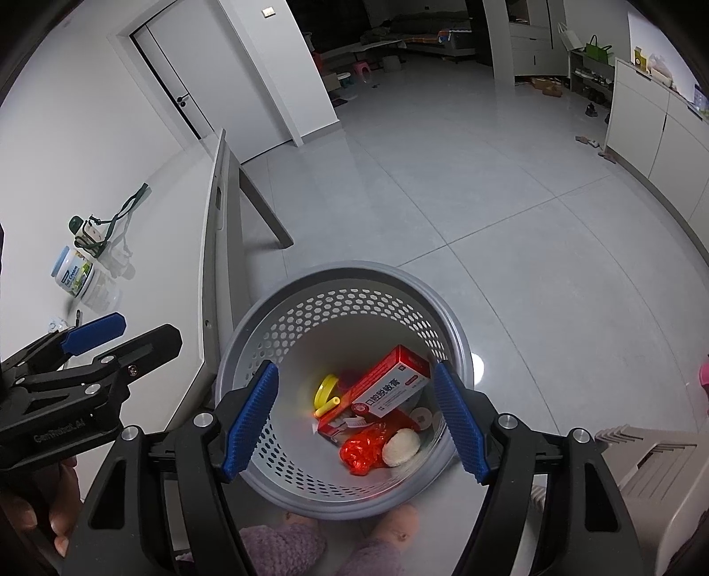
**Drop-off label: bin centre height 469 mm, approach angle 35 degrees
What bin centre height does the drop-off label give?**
The label gives a bin centre height of 469 mm.

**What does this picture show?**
Black gripper arms with blue pads are held over a round grey bin with a few items inside, in a room with a pale tiled floor.

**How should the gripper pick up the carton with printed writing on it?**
Grip its sides gently without crushing it.

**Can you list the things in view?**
There is a bin with a red and white box and other items in it, a white table, a door, white cabinets, gripper arms and someone's bare feet.

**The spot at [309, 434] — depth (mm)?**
406 millimetres.

